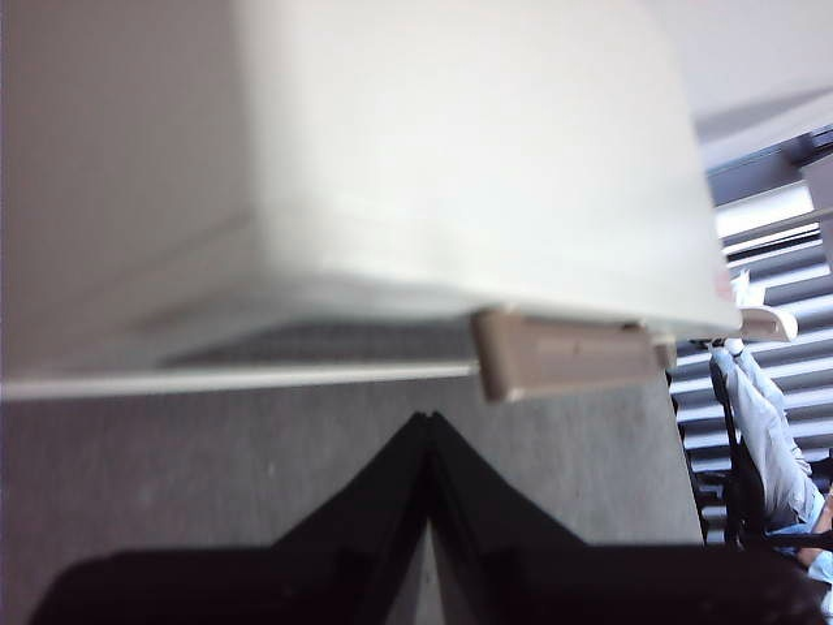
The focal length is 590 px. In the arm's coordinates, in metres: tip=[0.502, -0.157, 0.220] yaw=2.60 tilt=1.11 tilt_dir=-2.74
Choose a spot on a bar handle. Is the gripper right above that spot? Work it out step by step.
Bar handle: pixel (566, 363)
Going straight down, the gripper lands at: (57, 526)
Error right in the image ~ 0.073 m
Error up in the image ~ 0.043 m
Image right, in the arm's axes = (cos(yaw), sin(yaw)) = (cos(2.60), sin(2.60)) = (-0.857, 0.516)
Image up, in the arm's axes = (-sin(yaw), cos(yaw)) = (-0.516, -0.857)
Move = error right * image right + error up * image up = 0.073 * (-0.857, 0.516) + 0.043 * (-0.516, -0.857) = (-0.085, 0.001) m
Target = tip + move = (0.502, -0.157) + (-0.085, 0.001) = (0.417, -0.156) m
Length of the move = sqrt((-0.085)**2 + 0.001**2) = 0.085 m
Lined up (within 0.02 m)? 0.085 >= 0.02, so no
